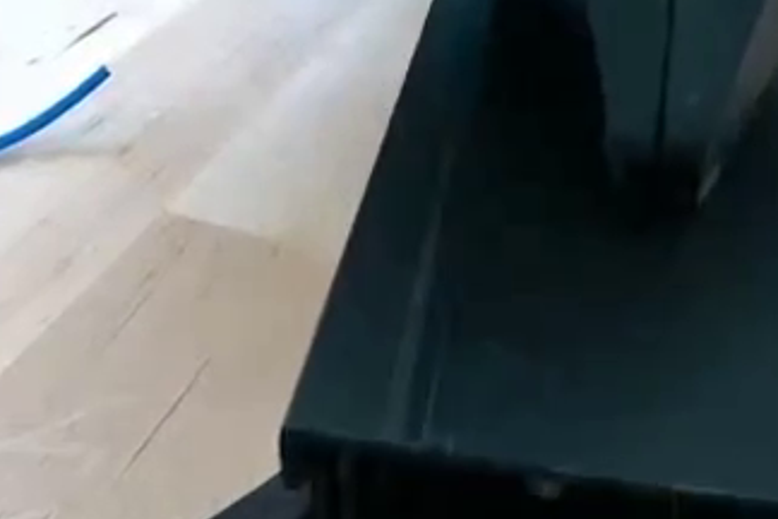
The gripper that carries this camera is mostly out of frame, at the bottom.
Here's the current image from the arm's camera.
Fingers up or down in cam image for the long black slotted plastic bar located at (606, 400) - up
